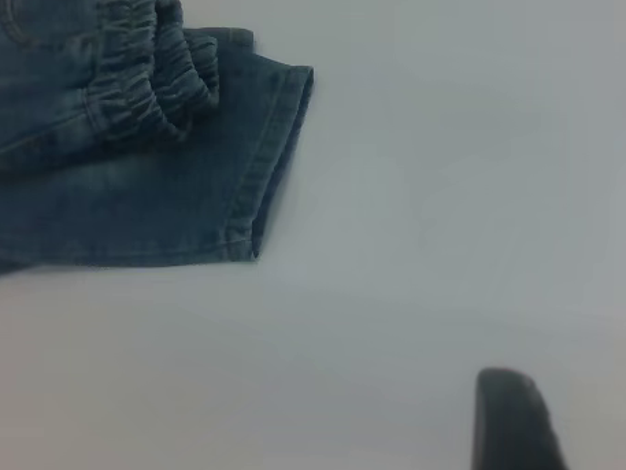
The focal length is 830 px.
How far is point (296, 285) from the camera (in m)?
0.516
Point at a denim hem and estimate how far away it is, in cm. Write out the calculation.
Pixel: (245, 226)
Edge pixels: (251, 158), (283, 169)
Size in pixels = √((283 - 251)² + (169 - 158)²) = 34 px
True size ≈ 2.4 cm
Distance from the camera = focal length × true size / size in pixels = 830 × 2.4 / 34 = 58.6 cm
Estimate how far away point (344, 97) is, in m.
0.626
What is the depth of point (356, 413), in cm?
46.2
